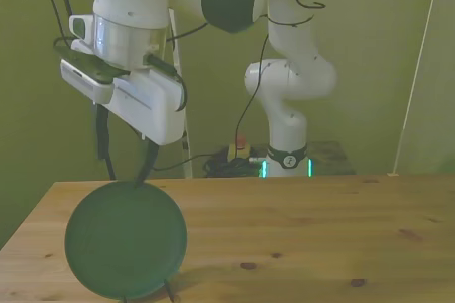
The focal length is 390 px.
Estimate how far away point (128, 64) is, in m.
0.46
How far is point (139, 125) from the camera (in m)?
0.50
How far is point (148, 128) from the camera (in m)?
0.49
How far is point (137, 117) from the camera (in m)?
0.50
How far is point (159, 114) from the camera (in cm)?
46.7
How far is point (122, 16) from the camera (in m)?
0.43
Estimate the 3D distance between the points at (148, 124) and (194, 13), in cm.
15.2
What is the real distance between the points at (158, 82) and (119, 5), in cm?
8.8
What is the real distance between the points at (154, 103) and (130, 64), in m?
0.05
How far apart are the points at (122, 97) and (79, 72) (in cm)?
9.5
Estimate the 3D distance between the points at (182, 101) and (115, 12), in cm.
11.9
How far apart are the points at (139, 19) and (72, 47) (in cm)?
14.5
